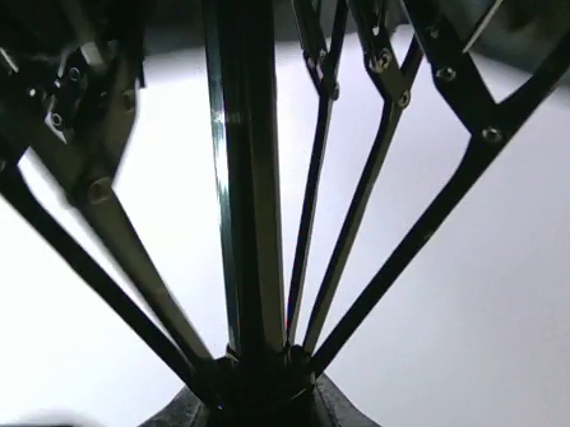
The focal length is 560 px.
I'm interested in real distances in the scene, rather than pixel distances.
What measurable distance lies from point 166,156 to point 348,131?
0.236 metres

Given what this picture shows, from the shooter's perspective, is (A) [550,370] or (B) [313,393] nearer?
(B) [313,393]

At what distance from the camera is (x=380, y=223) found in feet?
2.249

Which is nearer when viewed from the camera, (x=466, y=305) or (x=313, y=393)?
(x=313, y=393)

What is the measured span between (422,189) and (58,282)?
0.471 metres

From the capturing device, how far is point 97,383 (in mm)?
667

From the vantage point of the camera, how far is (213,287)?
0.674 meters

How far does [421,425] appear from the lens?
0.653m

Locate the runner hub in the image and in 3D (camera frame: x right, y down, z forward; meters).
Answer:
(263, 409), at (-0.005, 0.042, 0.117)

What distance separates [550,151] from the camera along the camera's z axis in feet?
2.303

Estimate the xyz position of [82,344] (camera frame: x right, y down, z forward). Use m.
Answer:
(-0.251, 0.163, 0.674)

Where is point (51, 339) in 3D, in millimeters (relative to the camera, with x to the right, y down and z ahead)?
(-290, 157, 675)

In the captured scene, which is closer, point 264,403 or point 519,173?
point 264,403

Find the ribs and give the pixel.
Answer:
(388, 263)

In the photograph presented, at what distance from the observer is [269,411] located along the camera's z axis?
0.117m

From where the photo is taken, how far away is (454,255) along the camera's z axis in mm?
682

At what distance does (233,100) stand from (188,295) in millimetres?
592

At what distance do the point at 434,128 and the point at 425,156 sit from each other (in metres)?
0.038

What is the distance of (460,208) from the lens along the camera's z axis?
0.690 meters
